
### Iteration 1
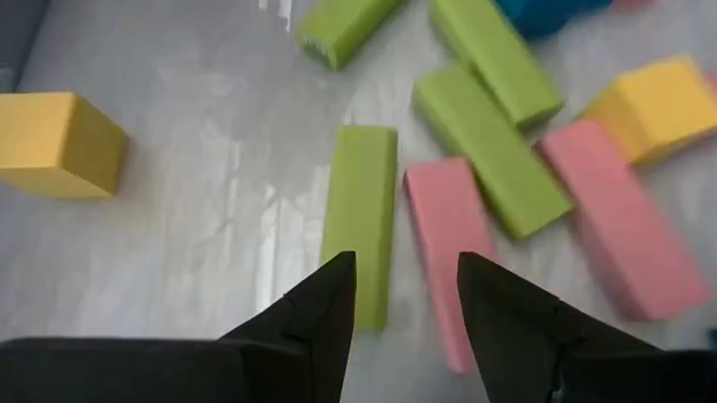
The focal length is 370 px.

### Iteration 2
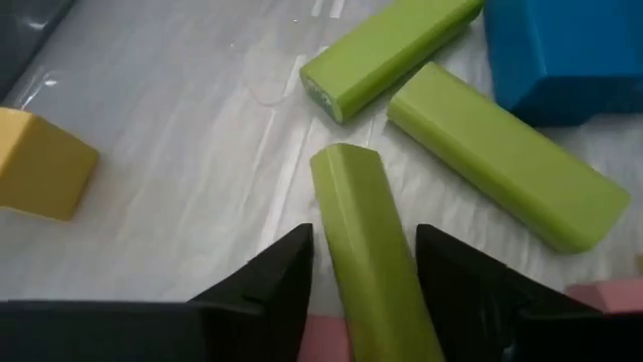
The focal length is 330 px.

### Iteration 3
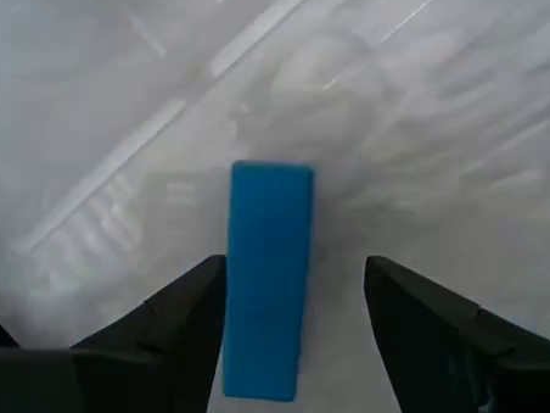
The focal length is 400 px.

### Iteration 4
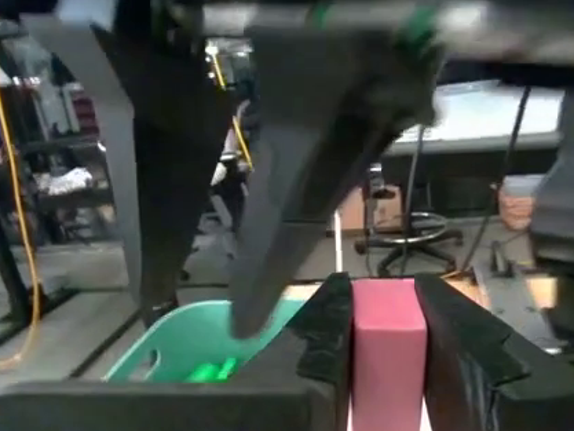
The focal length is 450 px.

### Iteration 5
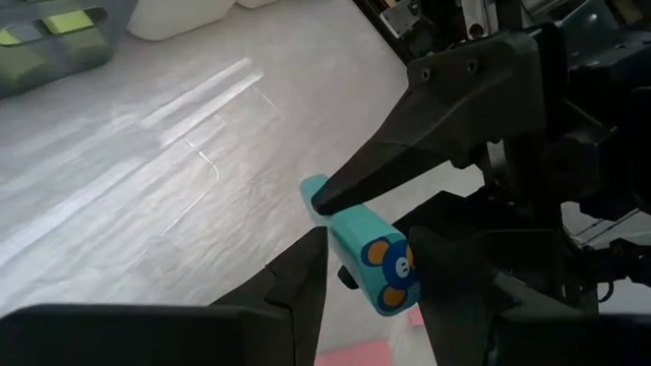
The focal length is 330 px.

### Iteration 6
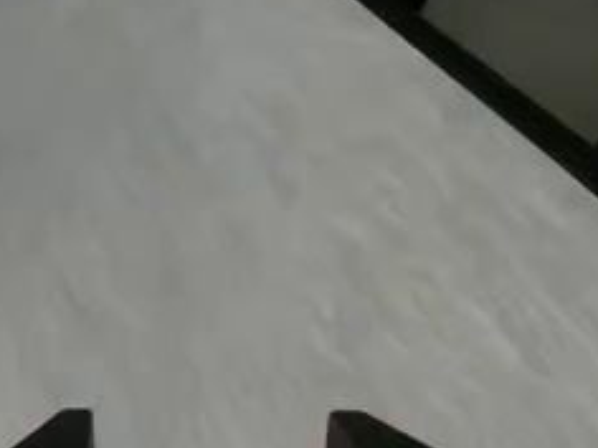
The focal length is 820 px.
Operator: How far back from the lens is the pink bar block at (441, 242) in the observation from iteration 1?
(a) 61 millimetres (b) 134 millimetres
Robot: b
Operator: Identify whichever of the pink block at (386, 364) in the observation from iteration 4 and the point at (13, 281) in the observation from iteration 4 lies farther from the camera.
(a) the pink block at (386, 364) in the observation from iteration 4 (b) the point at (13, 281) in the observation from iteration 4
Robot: b
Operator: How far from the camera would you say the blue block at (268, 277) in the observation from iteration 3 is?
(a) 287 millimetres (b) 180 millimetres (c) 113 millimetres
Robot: c
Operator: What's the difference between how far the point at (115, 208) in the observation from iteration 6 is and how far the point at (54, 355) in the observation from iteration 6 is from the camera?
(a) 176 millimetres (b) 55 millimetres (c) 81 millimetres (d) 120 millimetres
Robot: b
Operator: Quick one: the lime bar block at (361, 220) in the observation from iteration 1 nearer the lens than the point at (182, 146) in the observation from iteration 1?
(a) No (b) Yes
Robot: b
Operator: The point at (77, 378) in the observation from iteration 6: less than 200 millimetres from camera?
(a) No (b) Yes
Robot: a
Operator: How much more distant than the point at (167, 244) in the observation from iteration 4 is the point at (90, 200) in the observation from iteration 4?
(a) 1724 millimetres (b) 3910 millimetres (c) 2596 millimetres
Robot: a
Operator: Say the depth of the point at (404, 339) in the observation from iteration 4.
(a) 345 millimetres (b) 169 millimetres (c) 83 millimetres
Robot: c
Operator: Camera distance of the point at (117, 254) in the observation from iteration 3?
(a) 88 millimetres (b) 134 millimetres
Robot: b
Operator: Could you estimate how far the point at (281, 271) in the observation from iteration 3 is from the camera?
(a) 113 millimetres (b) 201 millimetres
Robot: a
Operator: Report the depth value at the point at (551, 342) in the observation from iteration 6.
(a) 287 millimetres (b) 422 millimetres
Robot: a
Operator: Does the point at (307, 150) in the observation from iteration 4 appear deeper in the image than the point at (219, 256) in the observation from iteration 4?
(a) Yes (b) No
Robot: b
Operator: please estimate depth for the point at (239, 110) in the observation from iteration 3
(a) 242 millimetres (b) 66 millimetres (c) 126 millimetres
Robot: c
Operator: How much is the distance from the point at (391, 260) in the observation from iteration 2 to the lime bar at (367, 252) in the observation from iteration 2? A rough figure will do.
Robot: 8 millimetres
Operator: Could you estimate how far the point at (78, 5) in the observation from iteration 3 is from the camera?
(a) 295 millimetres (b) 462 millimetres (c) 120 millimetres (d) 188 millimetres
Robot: c
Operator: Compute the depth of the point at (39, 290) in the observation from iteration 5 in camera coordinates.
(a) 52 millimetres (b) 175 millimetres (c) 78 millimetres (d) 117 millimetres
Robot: b
